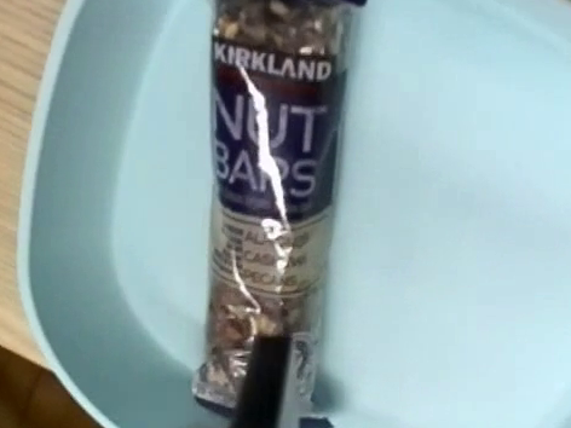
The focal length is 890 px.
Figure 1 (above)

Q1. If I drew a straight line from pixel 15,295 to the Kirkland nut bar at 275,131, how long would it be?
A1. ~135mm

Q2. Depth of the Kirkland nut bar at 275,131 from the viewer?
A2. ~222mm

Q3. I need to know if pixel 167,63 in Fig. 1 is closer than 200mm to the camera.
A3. no

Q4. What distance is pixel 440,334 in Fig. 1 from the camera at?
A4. ~261mm

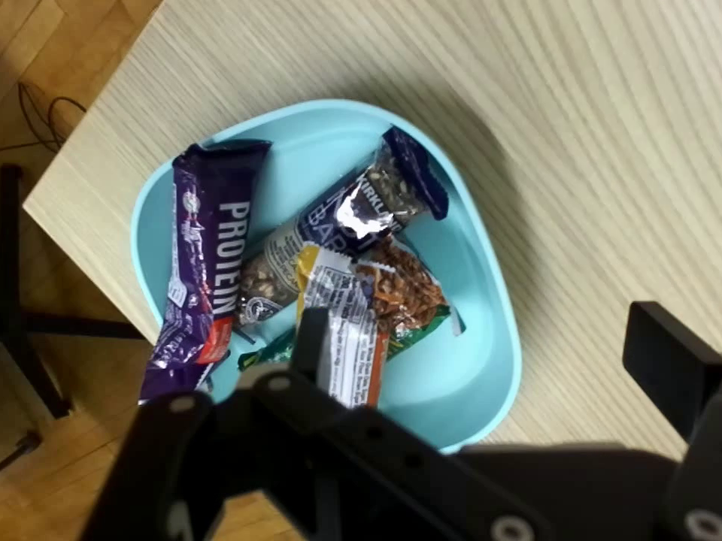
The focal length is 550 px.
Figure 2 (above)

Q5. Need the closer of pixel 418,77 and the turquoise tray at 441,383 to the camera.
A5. pixel 418,77

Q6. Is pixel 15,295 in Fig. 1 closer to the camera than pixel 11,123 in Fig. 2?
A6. yes

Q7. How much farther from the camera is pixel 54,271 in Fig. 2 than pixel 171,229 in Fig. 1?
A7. 1134mm

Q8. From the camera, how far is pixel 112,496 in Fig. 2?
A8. ~87mm

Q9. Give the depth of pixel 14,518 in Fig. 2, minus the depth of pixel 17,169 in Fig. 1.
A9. 1751mm

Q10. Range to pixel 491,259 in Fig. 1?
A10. ~245mm

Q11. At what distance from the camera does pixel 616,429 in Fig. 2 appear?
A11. ~271mm

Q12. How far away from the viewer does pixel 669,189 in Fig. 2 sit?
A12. ~222mm

